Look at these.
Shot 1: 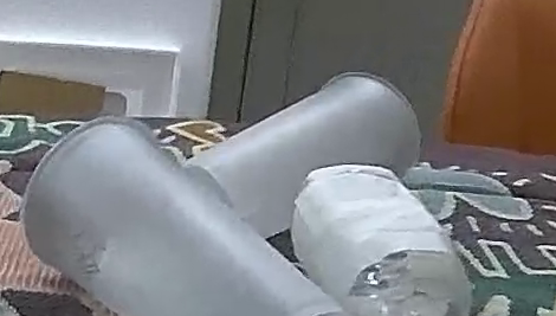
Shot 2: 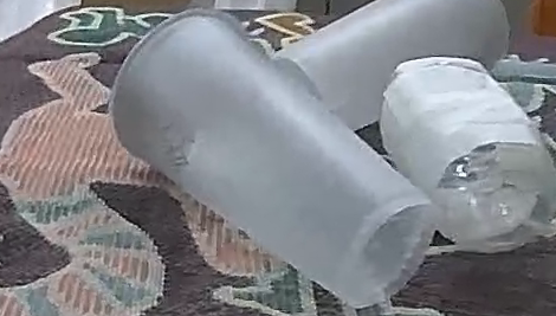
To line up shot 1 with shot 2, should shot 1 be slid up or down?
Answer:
Up
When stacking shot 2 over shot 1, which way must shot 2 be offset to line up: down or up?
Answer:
Down
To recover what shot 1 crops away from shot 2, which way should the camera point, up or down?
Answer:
Down
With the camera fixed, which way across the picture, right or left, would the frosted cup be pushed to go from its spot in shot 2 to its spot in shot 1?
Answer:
Left
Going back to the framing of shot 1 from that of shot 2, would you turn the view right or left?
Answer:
Right
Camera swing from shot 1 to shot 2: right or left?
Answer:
Left
